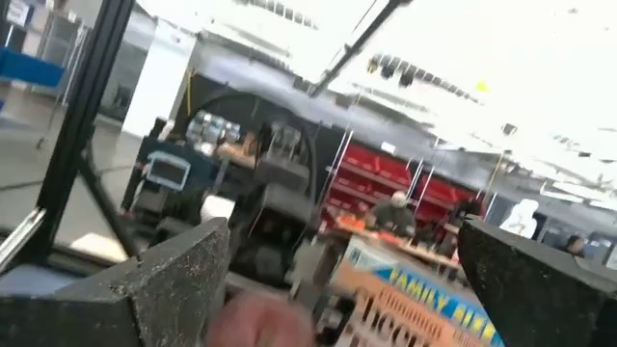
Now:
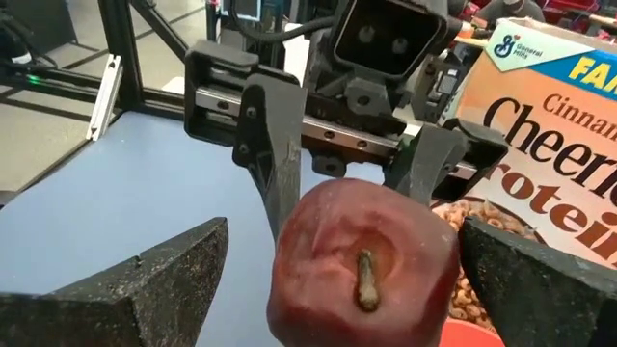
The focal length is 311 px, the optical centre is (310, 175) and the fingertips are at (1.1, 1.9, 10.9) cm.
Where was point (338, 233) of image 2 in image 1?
out of view
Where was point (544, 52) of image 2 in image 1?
[374, 262]
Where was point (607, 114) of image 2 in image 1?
[411, 307]
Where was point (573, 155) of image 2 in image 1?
[400, 333]
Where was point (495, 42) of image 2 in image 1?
[349, 253]
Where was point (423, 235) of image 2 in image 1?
out of view
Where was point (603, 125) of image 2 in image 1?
[410, 315]
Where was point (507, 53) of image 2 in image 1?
[356, 261]
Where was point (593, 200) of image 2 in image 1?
out of view
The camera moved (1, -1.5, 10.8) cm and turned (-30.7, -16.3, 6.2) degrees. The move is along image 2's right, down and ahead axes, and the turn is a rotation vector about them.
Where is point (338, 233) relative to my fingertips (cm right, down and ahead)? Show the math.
In image 1: out of view, so can't triangulate
Depth by eye ≈ 9.0 cm
Right of the camera = (x − centre x) × depth ÷ focal length = (338 − 310) × 9.0 ÷ 311 = 0.8 cm
Down from the camera = (y − centre y) × depth ÷ focal length = (233 − 175) × 9.0 ÷ 311 = 1.7 cm
From the fingertips = (right, down, depth) − fingertips = (0.8, 1.7, 9.0) − (1.1, 1.9, 10.9) = (-0.3, -0.2, -1.9) cm
Would the fingertips close on that exact spot? yes
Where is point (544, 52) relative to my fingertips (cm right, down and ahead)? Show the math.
In image 1: (374, 262)
Lens distortion: small
With the camera's turn undone = (374, 262) rotated by (30.7, 16.3, -6.2) degrees = (478, 77)
Parallax in x = 478 − 544 = -66 px
Pixels from centre = 478 − 310 = 168 px
Depth = (focal length × move right − pixels from centre × move ahead) ÷ parallax = (311 × 1 − 168 × 10.8) ÷ (-66) = (311 − 1814.4) ÷ (-66) = -1503.4 ÷ (-66) = 22.8 cm
Right of the camera ≈ 17.4 cm
Down from the camera ≈ -9.1 cm
From the fingertips = (right, down, depth) − fingertips = (17.4, -9.1, 22.8) − (1.1, 1.9, 10.9) = (16.3, -11.0, 11.9) cm
Would the fingertips close on that exact spot? no
